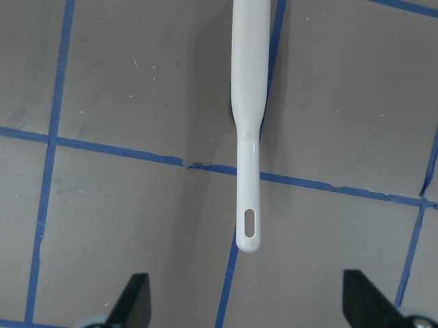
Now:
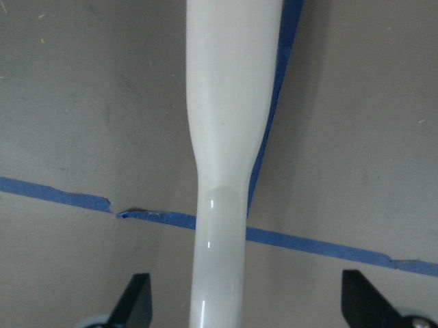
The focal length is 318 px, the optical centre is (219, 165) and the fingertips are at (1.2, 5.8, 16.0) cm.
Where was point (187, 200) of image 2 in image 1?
[223, 157]
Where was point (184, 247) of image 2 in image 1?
[221, 185]
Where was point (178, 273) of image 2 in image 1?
[218, 202]
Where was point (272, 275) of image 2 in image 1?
[269, 200]
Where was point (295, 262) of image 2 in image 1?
[281, 191]
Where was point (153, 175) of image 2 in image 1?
[206, 143]
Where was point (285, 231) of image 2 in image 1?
[275, 173]
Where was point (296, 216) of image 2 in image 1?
[280, 163]
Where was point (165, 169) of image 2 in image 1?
[212, 141]
